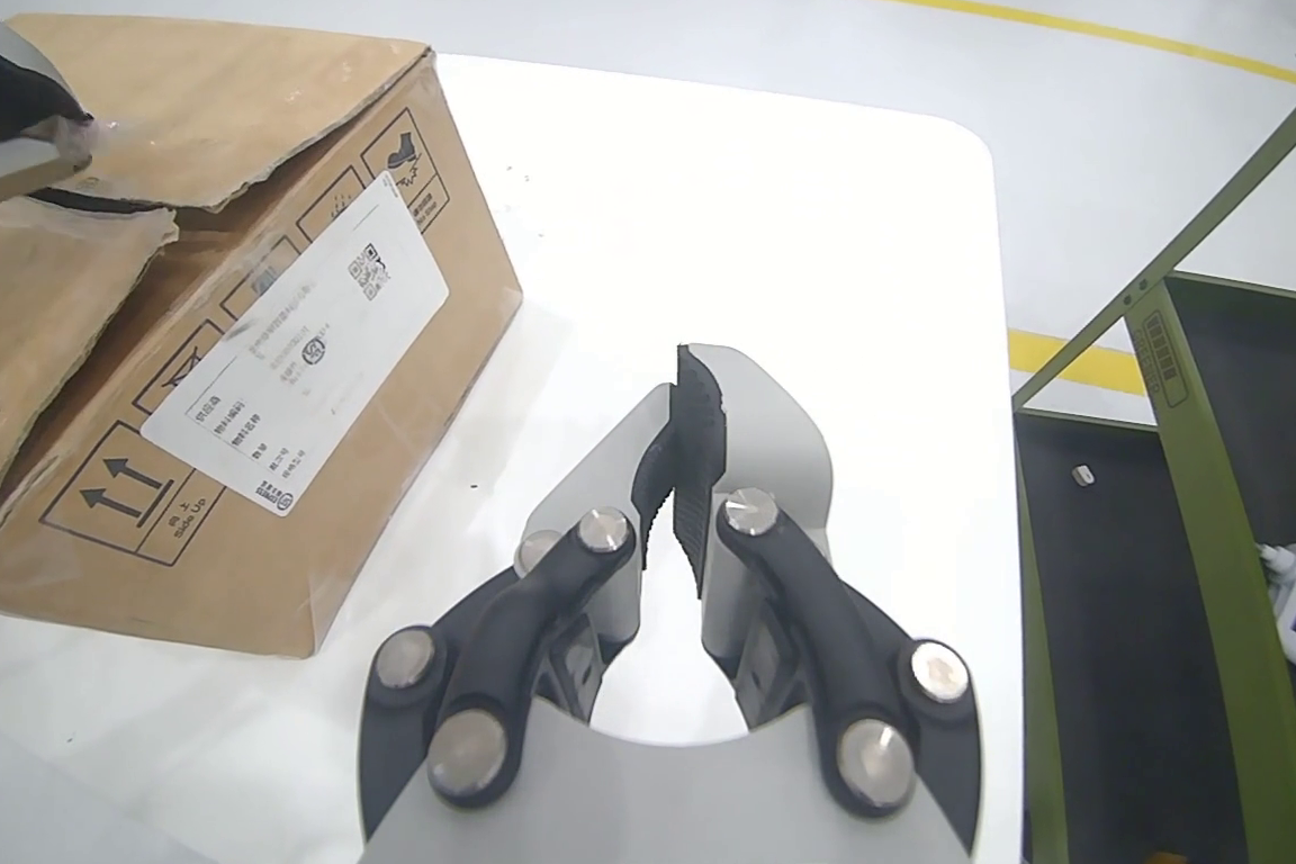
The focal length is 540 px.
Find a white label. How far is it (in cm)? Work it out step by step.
Pixel: (302, 342)
Opposite edges: (208, 475), (424, 240)
Span in pixels = √((424 - 208)² + (475 - 240)²) = 319 px
Actual span ≈ 12.6 cm
Distance = focal length · actual span / span in pixels = 540 · 12.6 / 319 = 21.3 cm
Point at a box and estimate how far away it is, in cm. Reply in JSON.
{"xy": [266, 289], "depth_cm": 18.2}
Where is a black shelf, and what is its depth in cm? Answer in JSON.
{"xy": [1223, 513], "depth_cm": 43.5}
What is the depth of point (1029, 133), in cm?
142.0
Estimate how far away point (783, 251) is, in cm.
37.5
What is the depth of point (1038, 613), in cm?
72.1
